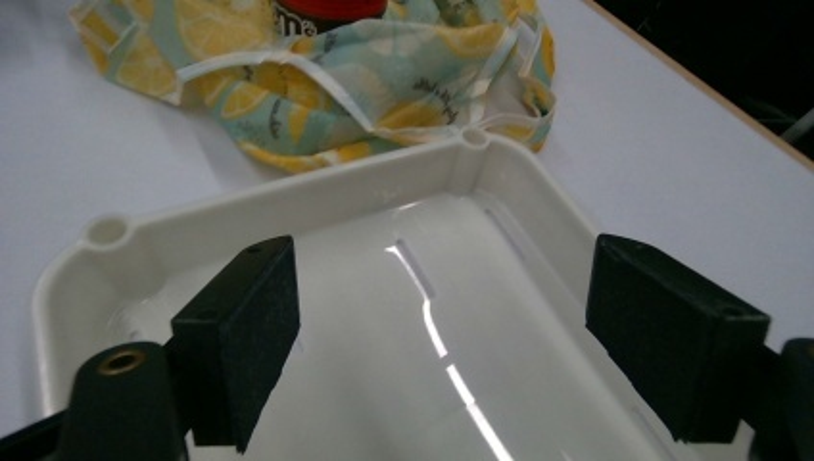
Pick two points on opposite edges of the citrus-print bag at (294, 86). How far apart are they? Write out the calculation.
Real span: about 26.4 cm
Edge pixels: (121, 86), (548, 86)
Span in the image = 548 - 121 = 427 px
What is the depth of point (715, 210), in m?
0.27
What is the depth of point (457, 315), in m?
0.20
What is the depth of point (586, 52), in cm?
36.5
